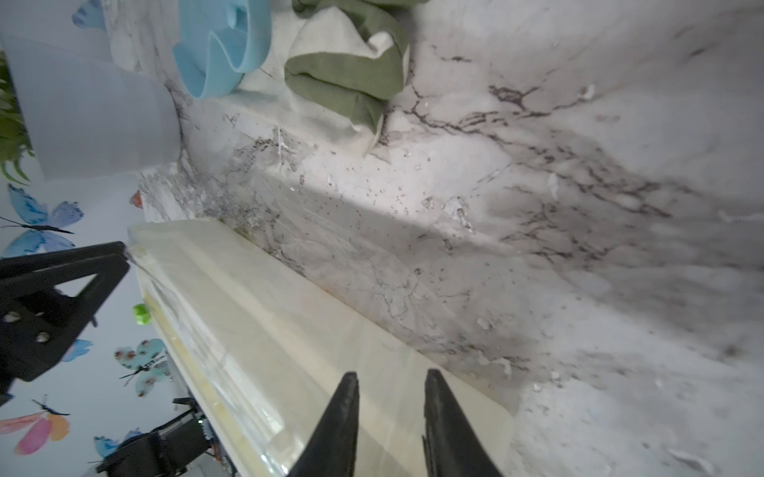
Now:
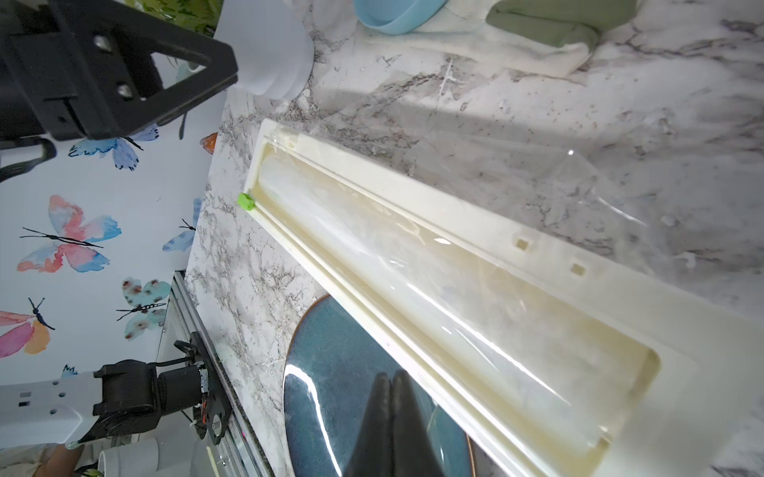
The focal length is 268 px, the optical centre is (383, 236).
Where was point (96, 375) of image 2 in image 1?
[98, 469]
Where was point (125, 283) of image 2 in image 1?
[117, 353]
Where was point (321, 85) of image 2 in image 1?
[192, 145]
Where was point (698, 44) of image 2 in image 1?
[474, 118]
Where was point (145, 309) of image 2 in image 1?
[146, 367]
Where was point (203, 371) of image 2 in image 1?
[203, 421]
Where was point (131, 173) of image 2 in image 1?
hidden
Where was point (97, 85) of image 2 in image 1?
moved
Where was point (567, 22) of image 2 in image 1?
[350, 90]
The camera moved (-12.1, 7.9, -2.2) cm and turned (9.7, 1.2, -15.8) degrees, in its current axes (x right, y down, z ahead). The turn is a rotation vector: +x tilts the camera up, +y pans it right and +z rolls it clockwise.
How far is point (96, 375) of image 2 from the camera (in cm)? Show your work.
In image 1: (98, 469)
Lens distortion: small, but non-square pixels can throw off triangulation
Depth by eye ≈ 36.5 cm
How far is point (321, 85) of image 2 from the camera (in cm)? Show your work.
In image 1: (192, 145)
Lens distortion: small, but non-square pixels can throw off triangulation
Depth by eye ≈ 34.7 cm
